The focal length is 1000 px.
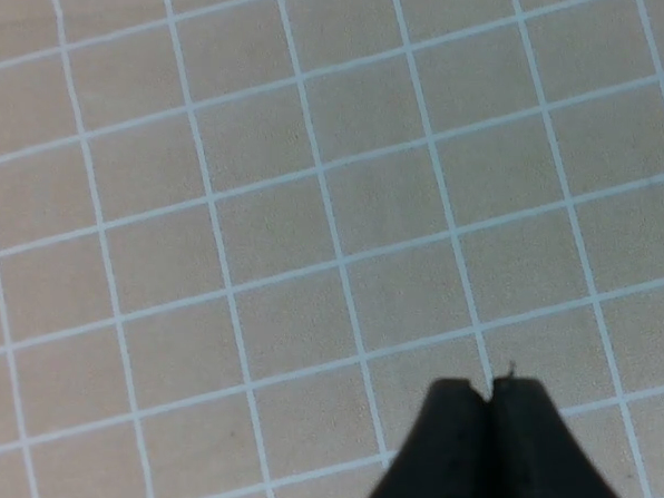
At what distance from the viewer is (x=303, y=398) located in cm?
40.9

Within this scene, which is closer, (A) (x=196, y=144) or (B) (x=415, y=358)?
(B) (x=415, y=358)

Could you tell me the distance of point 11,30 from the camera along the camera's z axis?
0.457 metres

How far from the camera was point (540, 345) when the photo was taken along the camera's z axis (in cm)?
38.6

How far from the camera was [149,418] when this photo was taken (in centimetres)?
42.4

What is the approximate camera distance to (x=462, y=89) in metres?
0.403

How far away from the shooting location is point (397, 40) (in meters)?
0.412

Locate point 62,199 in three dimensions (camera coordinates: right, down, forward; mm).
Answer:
(-112, -21, 443)

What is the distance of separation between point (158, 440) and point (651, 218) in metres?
0.216

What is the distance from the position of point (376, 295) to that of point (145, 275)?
0.320 ft

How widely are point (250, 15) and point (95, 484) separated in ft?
0.664

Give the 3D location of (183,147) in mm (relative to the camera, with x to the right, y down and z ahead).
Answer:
(-62, -43, 432)

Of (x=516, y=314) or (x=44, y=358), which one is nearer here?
(x=516, y=314)

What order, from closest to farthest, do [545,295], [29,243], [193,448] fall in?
[545,295] → [193,448] → [29,243]

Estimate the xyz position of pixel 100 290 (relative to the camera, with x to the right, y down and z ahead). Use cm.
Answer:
(-9.5, 1.7, 43.5)

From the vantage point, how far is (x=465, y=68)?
40.4 cm

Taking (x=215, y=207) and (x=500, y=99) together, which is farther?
(x=215, y=207)

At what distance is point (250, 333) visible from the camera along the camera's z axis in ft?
1.368

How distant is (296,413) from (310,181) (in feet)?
0.308

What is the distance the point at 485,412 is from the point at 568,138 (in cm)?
30.3

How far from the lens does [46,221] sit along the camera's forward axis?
0.445 metres

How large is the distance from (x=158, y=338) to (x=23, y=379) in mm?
60

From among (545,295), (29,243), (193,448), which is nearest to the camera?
(545,295)
